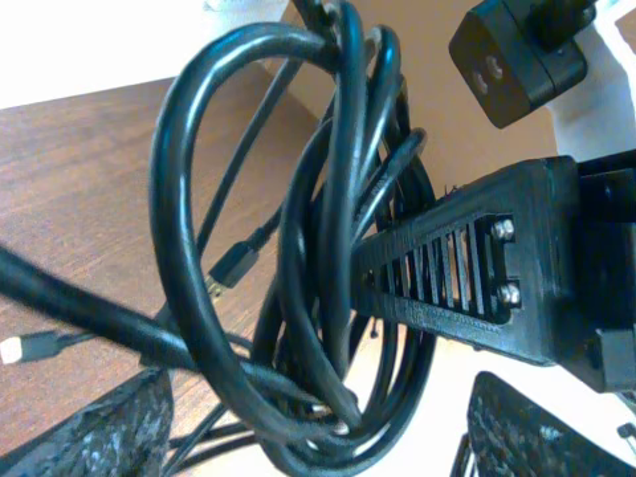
Report the depth value at point x=241, y=104.
A. 69.2 in
B. 31.9 in
Answer:
B
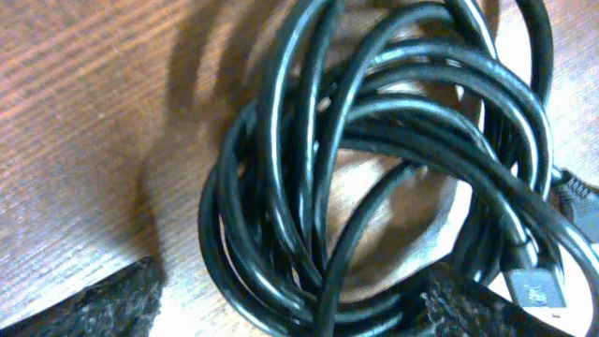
Report the depth value at point x=568, y=37.
A. 4.6 in
B. 9.5 in
C. 2.2 in
Answer:
A
